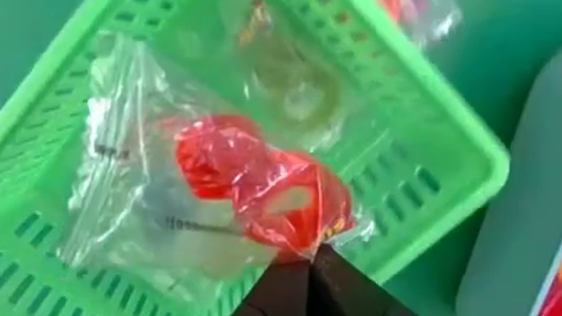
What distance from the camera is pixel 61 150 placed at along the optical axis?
17.2 centimetres

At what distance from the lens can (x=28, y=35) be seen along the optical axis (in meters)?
0.16

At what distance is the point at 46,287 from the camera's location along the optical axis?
15.7 cm

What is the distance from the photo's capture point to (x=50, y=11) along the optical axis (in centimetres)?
15.8

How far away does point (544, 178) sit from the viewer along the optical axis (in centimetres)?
14.9

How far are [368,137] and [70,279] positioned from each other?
0.12 m

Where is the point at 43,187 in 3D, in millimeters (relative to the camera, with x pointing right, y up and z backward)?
(-95, -12, -176)

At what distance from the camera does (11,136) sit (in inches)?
4.65

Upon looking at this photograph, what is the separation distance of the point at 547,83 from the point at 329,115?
7.6 cm

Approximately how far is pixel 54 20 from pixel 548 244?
179 mm

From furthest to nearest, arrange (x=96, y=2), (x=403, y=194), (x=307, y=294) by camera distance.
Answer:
(x=403, y=194), (x=96, y=2), (x=307, y=294)

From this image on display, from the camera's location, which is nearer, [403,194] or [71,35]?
[71,35]

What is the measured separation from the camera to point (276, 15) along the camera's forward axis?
0.15 m

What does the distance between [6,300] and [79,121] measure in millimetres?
67

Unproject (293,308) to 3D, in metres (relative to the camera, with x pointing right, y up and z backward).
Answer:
(0.002, -0.024, -0.070)

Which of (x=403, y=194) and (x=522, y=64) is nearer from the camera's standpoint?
(x=403, y=194)

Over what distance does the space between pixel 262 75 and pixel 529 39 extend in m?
0.10

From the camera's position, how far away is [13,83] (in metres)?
0.17

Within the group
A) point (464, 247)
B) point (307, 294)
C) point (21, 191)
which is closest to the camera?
point (307, 294)

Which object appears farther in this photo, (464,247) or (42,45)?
(464,247)

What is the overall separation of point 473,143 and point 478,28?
0.06 metres

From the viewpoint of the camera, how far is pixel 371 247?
14.5 cm

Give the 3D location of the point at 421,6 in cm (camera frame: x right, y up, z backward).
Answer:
(4.9, 5.3, -16.4)
